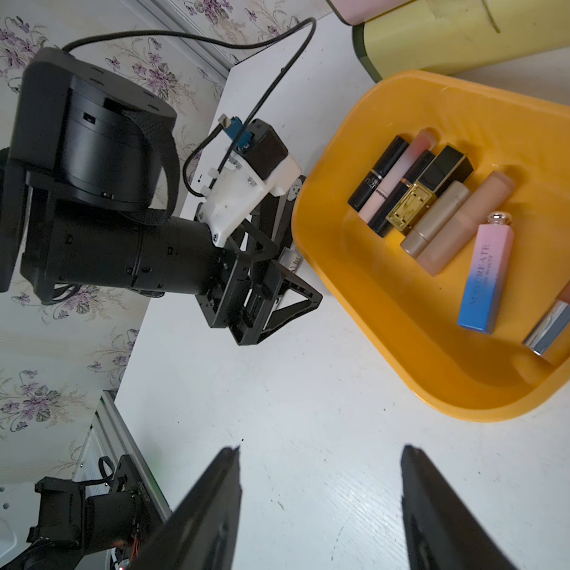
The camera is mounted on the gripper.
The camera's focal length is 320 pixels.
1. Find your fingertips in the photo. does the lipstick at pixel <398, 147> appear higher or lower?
Higher.
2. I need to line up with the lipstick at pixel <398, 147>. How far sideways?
7.7 centimetres right.
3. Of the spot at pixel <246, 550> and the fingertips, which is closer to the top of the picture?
The fingertips.
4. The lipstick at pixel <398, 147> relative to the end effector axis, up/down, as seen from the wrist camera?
6.0 centimetres up.
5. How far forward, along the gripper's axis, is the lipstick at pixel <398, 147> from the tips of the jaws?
~26.3 centimetres.
